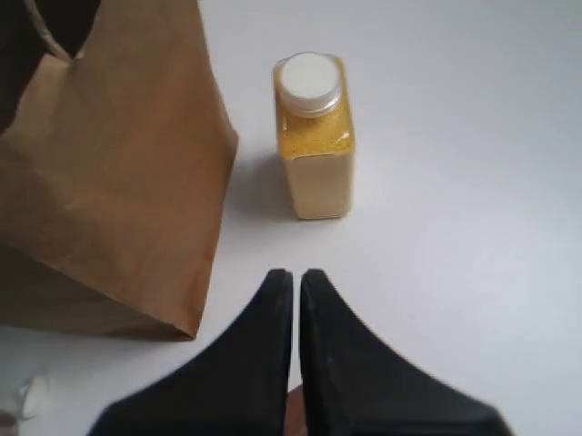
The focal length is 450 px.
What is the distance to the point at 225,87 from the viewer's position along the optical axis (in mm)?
488

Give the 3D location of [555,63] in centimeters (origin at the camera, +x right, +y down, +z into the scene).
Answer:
(27.5, -14.1, 46.9)

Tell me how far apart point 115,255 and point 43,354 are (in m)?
0.208

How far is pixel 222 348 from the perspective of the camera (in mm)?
76

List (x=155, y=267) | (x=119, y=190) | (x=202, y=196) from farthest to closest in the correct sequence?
(x=202, y=196) > (x=155, y=267) > (x=119, y=190)

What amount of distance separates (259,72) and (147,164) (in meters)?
0.271

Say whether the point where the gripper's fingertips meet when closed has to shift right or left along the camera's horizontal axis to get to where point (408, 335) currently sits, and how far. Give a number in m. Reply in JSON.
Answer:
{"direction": "right", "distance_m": 0.094}

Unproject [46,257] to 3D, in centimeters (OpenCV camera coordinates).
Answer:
(-10.3, 2.5, 19.2)

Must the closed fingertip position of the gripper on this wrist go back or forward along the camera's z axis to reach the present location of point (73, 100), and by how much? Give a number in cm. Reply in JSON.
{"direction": "forward", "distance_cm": 6.3}

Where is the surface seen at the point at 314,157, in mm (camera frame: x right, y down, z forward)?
(16, -28, 303)

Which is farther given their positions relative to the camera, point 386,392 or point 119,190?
point 119,190

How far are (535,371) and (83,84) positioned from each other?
1.181 ft

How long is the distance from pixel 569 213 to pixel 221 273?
309 millimetres

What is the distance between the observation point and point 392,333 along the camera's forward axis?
0.363 m

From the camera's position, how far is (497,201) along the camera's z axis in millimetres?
405

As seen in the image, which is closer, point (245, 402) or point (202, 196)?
point (245, 402)

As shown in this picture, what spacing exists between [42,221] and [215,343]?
0.135 m

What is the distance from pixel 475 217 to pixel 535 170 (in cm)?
7.6

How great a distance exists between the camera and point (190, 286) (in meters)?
0.349

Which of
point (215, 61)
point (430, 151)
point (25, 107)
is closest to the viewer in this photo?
point (25, 107)

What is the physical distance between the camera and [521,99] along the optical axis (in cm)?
45.1

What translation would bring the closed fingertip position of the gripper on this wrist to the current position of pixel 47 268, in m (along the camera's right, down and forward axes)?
(-0.107, -0.003, 0.077)

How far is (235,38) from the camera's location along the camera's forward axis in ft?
1.715

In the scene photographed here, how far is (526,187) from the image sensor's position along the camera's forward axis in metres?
0.409

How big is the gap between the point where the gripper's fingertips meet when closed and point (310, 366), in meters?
0.032

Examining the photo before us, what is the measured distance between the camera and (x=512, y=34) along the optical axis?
1.612 ft

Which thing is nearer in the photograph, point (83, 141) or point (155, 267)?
point (83, 141)
